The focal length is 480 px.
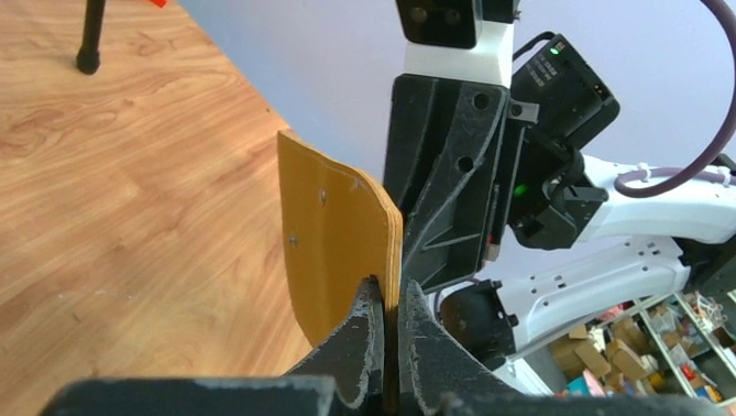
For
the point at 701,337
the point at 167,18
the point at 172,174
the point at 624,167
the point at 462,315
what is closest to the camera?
the point at 624,167

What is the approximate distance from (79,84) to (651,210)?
0.519 metres

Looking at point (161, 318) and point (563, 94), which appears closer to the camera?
point (563, 94)

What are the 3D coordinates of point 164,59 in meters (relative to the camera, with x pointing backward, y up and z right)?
(-0.586, 0.174, -0.240)

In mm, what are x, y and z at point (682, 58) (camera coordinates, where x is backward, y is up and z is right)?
(-643, 209, 440)

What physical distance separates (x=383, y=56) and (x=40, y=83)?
0.445 m

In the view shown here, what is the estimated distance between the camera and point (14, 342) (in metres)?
0.278

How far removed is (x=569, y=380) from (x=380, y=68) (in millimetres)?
4152

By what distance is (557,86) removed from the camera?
291 mm

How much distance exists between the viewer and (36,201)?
344mm

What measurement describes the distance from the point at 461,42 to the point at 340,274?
0.446 ft

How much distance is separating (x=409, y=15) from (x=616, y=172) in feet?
0.831

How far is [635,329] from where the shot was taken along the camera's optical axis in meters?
4.415

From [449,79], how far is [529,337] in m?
0.343

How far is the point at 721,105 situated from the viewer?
65.5cm

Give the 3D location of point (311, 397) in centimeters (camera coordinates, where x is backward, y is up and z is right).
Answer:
(-3.3, -1.3, -0.4)

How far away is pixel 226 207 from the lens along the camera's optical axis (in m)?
0.503

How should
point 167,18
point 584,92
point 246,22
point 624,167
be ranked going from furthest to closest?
point 246,22 > point 167,18 > point 624,167 > point 584,92

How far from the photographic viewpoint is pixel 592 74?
0.284 meters

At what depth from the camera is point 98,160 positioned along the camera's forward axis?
411 millimetres

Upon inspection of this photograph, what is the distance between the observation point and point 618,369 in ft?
13.505

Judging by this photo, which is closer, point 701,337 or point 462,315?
point 462,315
